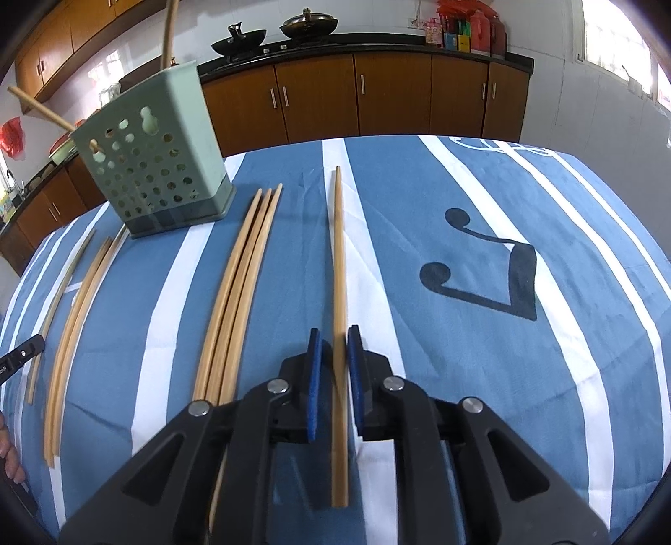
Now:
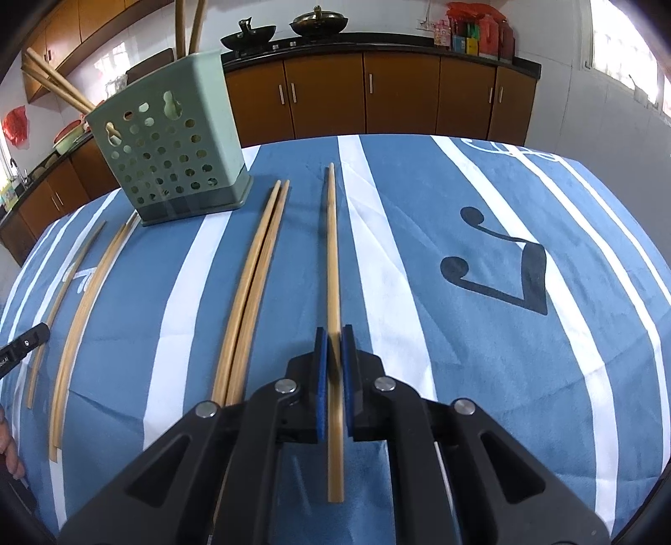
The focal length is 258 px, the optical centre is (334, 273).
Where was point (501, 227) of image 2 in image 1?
[489, 228]
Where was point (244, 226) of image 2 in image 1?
[225, 237]
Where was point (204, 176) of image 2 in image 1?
[185, 189]
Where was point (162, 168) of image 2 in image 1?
[145, 182]
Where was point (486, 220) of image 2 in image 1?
[472, 221]
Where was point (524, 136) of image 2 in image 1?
[519, 132]
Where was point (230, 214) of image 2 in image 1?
[212, 225]
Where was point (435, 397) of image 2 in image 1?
hidden
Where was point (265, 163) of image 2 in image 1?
[249, 171]
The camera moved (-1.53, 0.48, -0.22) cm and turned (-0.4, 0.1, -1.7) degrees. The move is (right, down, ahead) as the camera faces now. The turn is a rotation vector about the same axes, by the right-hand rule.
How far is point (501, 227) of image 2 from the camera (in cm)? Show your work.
In image 1: (489, 228)
Lens distortion: too large to triangulate
Depth ≈ 18.1 cm
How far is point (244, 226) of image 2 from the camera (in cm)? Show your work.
In image 1: (225, 237)
Lens distortion: too large to triangulate
Depth ≈ 19.8 cm
